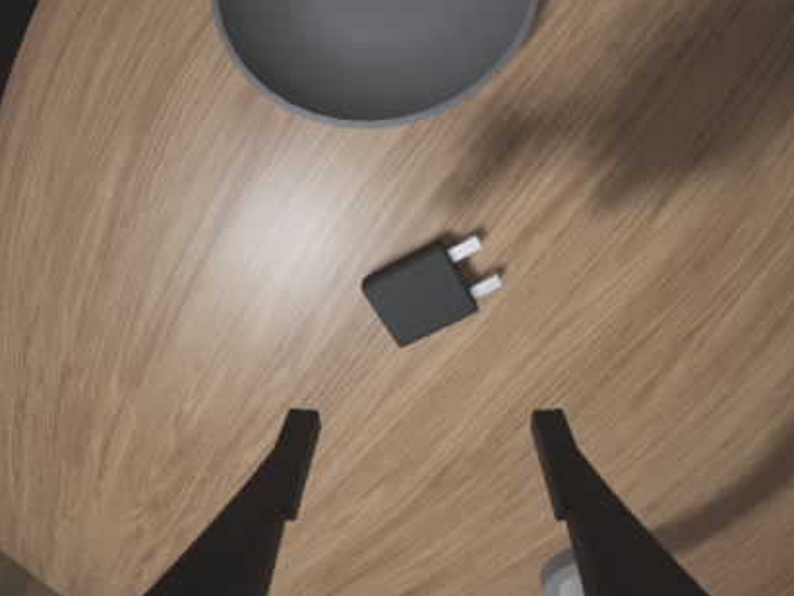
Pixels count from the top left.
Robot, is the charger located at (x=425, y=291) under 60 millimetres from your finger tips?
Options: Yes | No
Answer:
No
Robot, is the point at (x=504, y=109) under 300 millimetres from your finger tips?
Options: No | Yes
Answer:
Yes
